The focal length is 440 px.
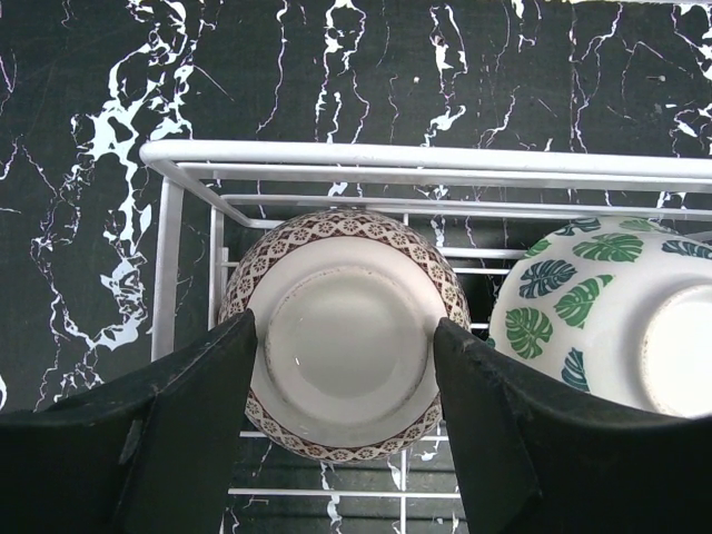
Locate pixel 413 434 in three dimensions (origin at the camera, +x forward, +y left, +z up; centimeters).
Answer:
(15.1, -2.3, -5.7)

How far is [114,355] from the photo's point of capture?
24.6cm

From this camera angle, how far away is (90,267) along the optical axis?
24.9 centimetres

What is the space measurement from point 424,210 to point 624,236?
0.084 m

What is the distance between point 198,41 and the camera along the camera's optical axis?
25.6cm

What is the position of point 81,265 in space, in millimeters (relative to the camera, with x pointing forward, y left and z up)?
(249, 153, 3)

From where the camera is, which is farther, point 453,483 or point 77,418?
point 453,483

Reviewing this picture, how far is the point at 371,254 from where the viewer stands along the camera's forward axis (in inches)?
5.56

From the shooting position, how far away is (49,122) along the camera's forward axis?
0.831ft

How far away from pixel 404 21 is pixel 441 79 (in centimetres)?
4.1

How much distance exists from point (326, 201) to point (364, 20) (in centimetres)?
11.4

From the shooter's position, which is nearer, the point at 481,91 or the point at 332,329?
the point at 332,329

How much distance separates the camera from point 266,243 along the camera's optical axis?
0.151 meters

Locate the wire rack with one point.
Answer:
[424,155]

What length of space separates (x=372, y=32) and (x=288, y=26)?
0.163ft

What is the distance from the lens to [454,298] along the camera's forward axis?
150mm

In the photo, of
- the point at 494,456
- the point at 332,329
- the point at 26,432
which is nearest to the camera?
the point at 26,432

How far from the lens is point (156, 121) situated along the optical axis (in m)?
0.253
